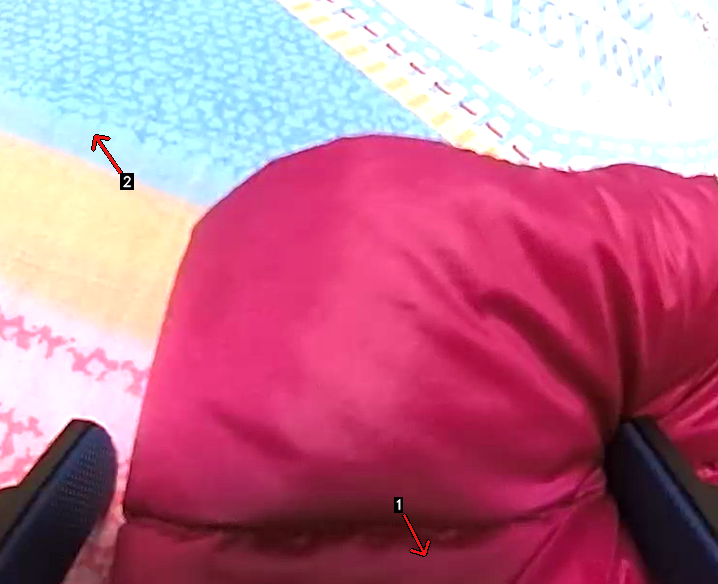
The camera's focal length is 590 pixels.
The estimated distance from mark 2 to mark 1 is 0.134 meters.
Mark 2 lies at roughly 0.148 meters from the camera.
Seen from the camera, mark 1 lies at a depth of 0.081 meters.
